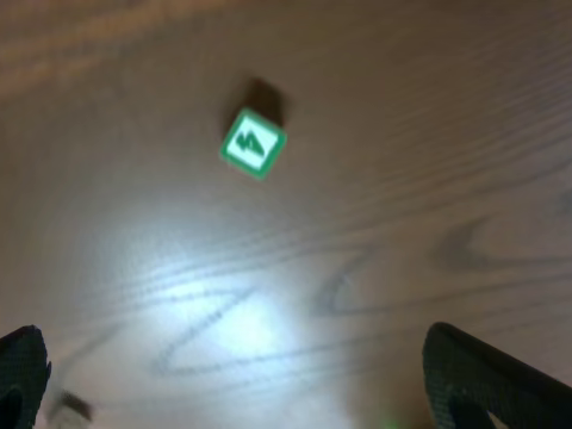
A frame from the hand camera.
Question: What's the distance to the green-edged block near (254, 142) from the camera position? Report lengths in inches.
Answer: approx. 9 in

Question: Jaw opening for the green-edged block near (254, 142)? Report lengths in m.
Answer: approx. 0.03 m

